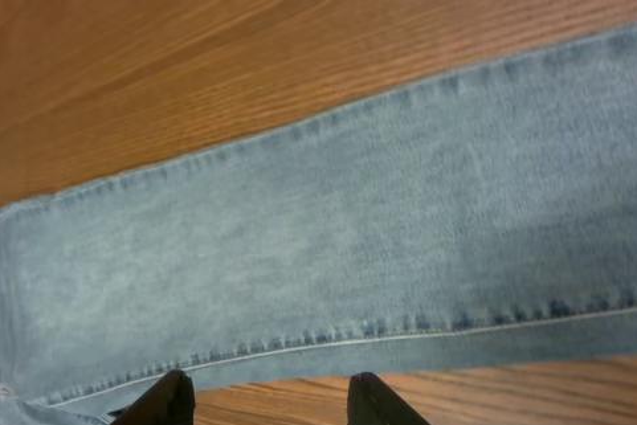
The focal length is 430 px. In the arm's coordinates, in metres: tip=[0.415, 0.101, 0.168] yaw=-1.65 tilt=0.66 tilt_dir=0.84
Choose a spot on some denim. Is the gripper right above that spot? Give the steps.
Denim: pixel (445, 229)
Where the gripper would land: (433, 285)
Gap right in the image ≈ 0.006 m
Gap up in the image ≈ 0.032 m
Image right, in the arm's axes = (cos(yaw), sin(yaw)) = (cos(-1.65), sin(-1.65)) = (-0.079, -0.997)
Image up, in the arm's axes = (-sin(yaw), cos(yaw)) = (0.997, -0.079)
Move = gap right · image right + gap up · image up = 0.006 · (-0.079, -0.997) + 0.032 · (0.997, -0.079) = (0.031, -0.009) m
Target = tip + move = (0.415, 0.101) + (0.031, -0.009) = (0.446, 0.092) m
Length of the move = √(0.031² + (-0.009)²) = 0.032 m
Lined up (within 0.02 m)? 0.032 ≥ 0.02, so no
